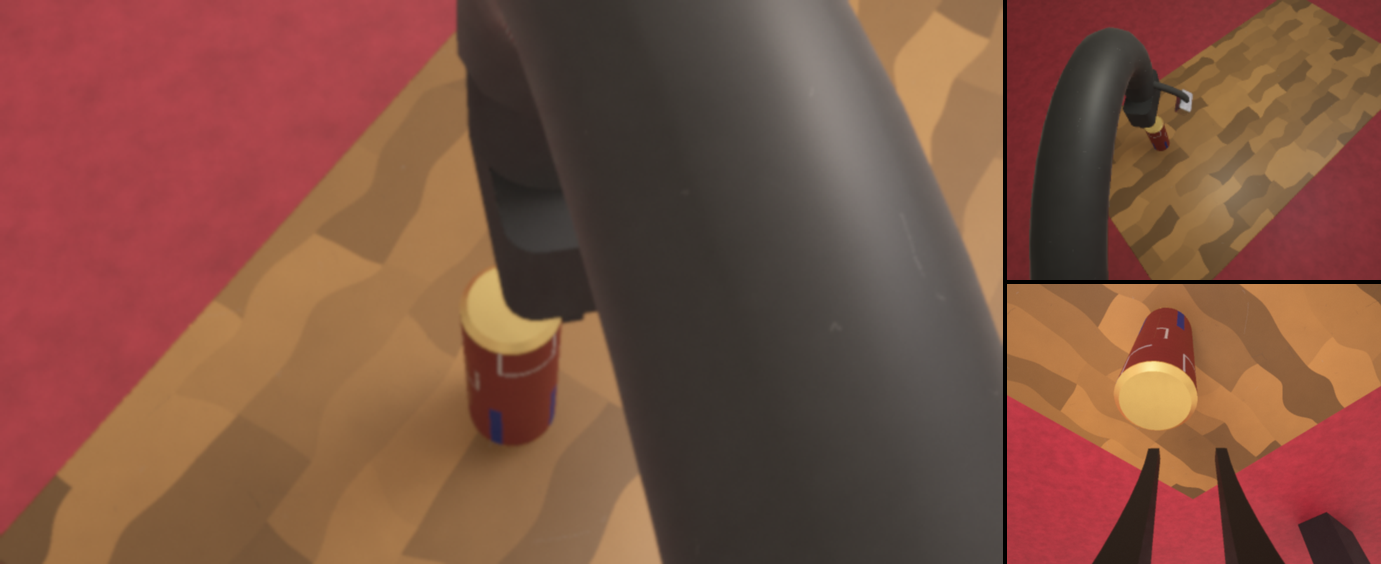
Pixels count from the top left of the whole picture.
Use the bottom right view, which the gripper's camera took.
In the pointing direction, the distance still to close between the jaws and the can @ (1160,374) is 52 mm.
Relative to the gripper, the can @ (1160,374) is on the left.
